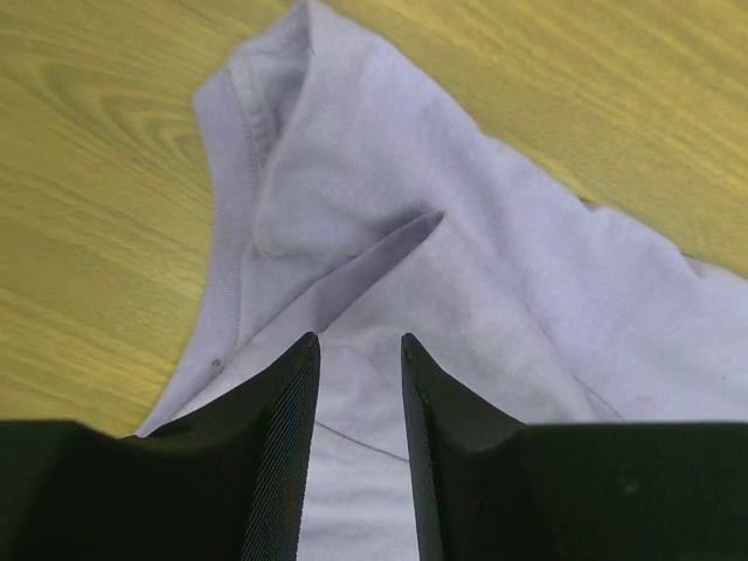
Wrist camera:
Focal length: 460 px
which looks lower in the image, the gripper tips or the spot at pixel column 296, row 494 the spot at pixel column 296, row 494
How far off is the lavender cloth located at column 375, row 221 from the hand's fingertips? about 57 mm
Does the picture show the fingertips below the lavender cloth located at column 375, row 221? yes
